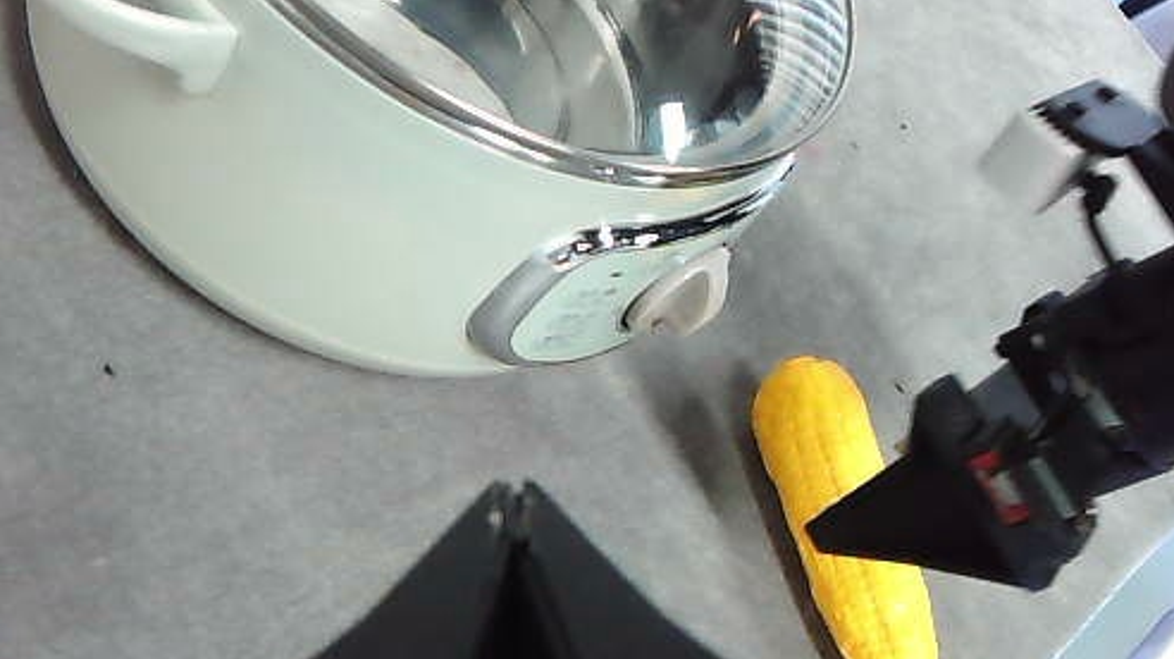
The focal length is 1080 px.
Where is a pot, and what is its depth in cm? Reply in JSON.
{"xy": [328, 180], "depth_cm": 27.4}
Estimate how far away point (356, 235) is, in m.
0.287
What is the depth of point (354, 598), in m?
0.330
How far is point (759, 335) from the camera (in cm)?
47.6
